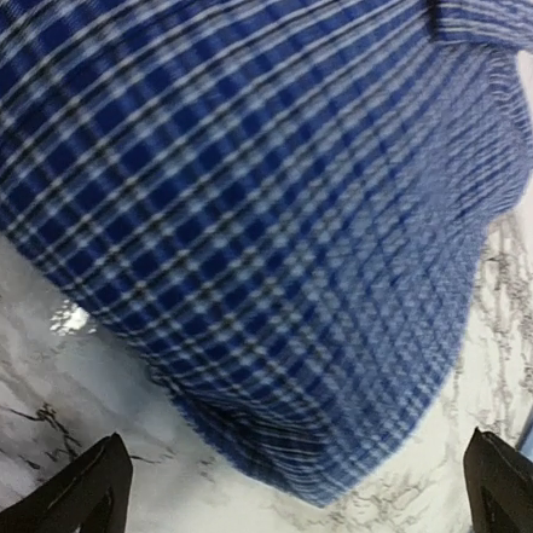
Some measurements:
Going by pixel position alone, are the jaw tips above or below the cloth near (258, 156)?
below

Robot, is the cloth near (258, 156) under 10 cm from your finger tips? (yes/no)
yes

